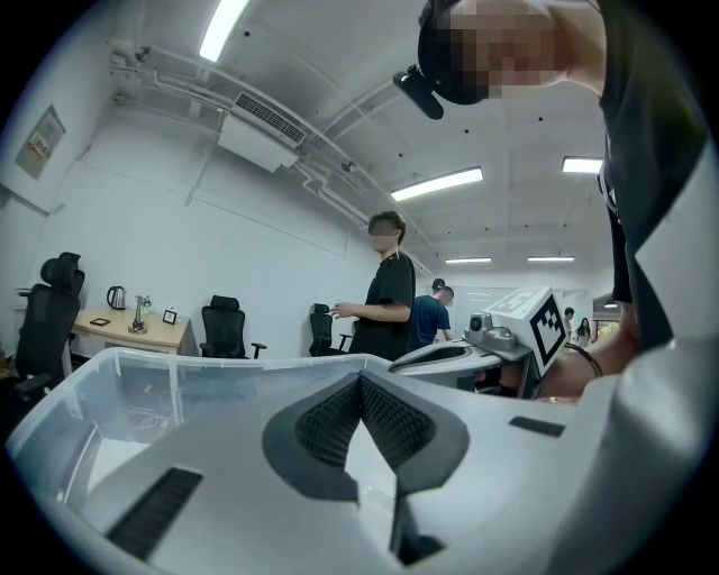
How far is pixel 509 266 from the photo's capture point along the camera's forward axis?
4413 mm

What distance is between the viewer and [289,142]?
1514 mm

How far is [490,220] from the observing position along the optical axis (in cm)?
354.4

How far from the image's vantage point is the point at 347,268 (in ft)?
11.057

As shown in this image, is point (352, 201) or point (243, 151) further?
point (352, 201)

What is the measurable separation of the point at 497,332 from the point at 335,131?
9.277 ft

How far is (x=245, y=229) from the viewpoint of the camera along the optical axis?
194.8 centimetres

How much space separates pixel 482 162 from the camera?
2.037 meters

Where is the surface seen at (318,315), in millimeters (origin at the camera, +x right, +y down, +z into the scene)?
(-657, 433, 2644)

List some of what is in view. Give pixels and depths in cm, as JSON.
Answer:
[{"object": "bin", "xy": [258, 388], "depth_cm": 30.6}]

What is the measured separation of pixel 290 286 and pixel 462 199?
3.822 meters

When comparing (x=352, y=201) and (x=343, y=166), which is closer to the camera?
(x=343, y=166)

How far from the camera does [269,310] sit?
219.6 centimetres

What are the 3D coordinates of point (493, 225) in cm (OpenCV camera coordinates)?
(358.1, -168.4, 367.8)

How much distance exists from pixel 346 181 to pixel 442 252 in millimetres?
4324

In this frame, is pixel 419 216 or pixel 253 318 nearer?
pixel 253 318

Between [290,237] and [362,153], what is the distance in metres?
1.819

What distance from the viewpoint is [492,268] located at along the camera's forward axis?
4.744 m
